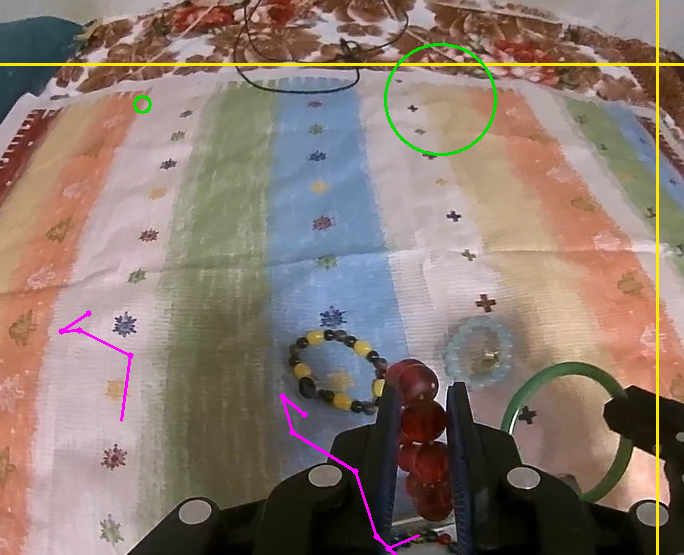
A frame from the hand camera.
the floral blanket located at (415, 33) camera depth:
0.736 meters.
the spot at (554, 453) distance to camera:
0.279 meters.
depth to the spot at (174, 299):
0.361 meters.
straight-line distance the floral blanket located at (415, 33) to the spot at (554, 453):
0.780 meters.
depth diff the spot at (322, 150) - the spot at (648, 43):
-0.298 meters.
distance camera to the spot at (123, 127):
0.537 meters.
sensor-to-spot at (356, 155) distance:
0.507 meters.
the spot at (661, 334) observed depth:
0.354 meters.
